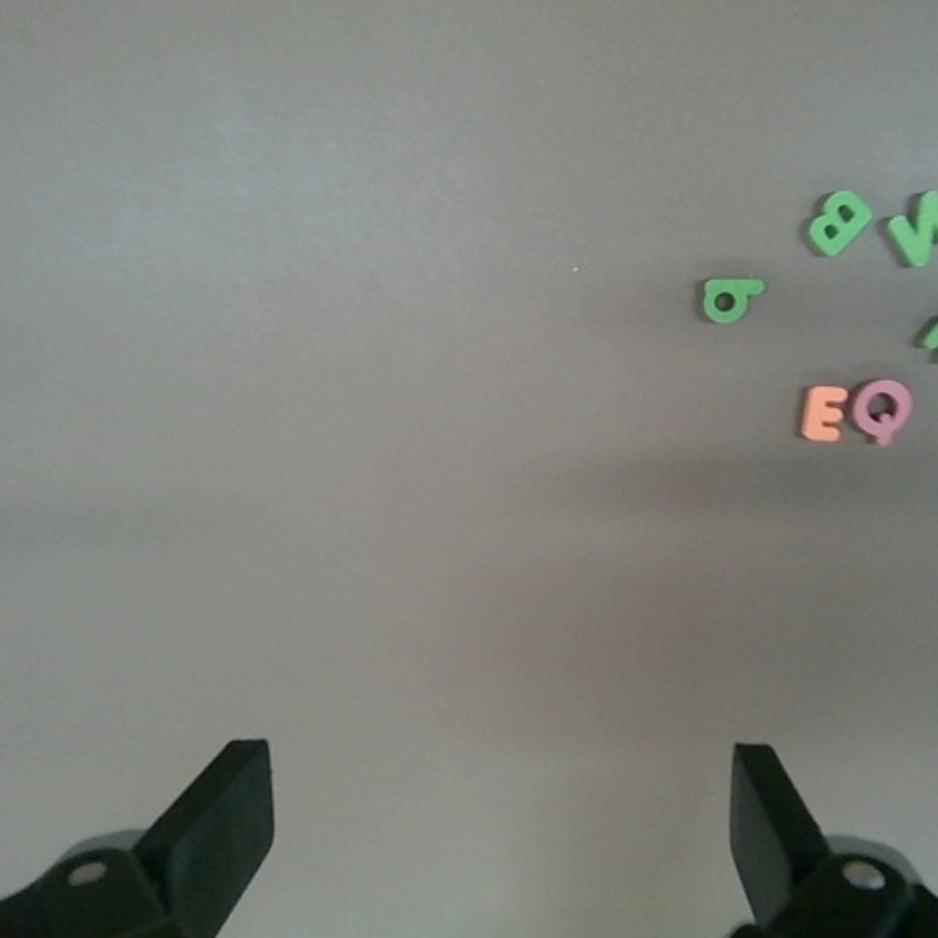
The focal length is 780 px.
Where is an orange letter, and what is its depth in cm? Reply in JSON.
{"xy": [822, 401], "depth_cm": 45.2}
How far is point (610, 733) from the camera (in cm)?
52.7
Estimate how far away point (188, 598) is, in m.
0.500
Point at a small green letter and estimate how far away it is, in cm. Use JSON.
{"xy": [846, 216], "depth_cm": 42.7}
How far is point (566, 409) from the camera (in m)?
0.462
